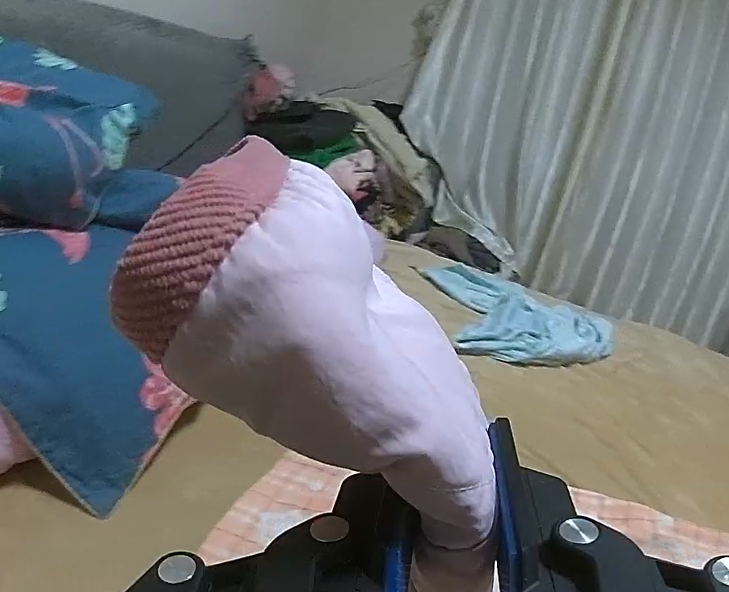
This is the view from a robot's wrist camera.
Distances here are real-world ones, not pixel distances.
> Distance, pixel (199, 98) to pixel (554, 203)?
approx. 6.0 ft
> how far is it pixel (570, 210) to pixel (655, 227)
approx. 1.6 ft
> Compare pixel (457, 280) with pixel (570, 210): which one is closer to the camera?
pixel (457, 280)
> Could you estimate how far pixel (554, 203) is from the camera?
approx. 8.1 ft
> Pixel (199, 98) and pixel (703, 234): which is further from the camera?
pixel (703, 234)
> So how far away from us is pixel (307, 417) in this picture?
approx. 0.2 ft
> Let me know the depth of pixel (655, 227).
approx. 7.7 ft
